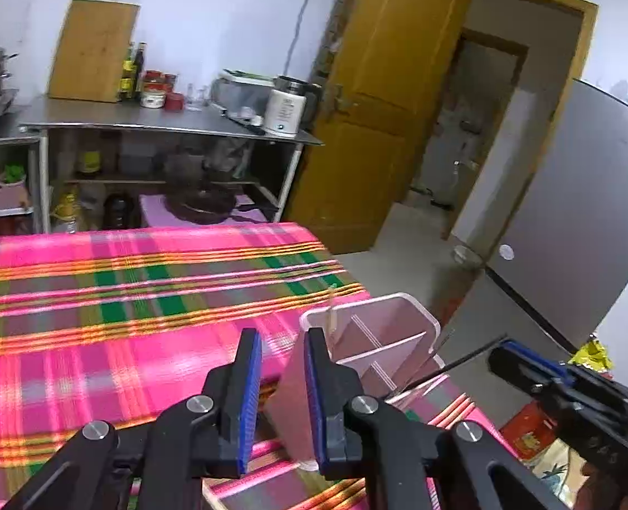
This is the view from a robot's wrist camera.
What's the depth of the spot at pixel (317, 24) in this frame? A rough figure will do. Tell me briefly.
The spot at pixel (317, 24) is at a depth of 153cm.
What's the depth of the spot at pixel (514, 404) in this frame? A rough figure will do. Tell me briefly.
The spot at pixel (514, 404) is at a depth of 112cm.
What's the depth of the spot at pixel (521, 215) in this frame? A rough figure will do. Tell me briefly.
The spot at pixel (521, 215) is at a depth of 104cm.
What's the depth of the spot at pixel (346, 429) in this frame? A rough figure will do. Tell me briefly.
The spot at pixel (346, 429) is at a depth of 7cm.
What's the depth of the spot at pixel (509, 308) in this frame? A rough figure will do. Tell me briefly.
The spot at pixel (509, 308) is at a depth of 109cm.
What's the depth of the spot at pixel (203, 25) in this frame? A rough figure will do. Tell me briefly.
The spot at pixel (203, 25) is at a depth of 124cm.
